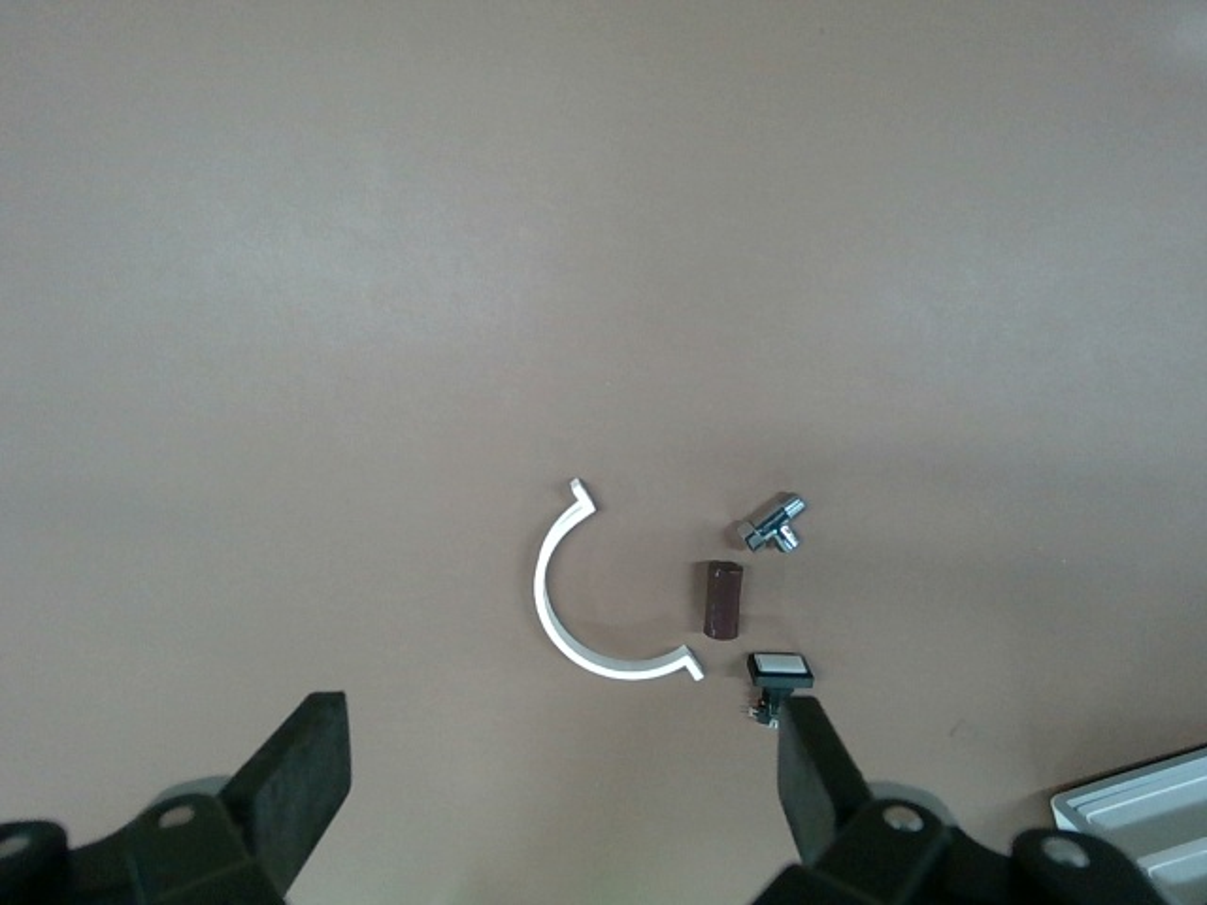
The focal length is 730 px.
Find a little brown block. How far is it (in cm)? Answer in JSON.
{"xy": [721, 598], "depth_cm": 60.8}
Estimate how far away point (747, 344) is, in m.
0.598
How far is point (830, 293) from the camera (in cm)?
59.4
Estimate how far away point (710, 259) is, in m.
0.587
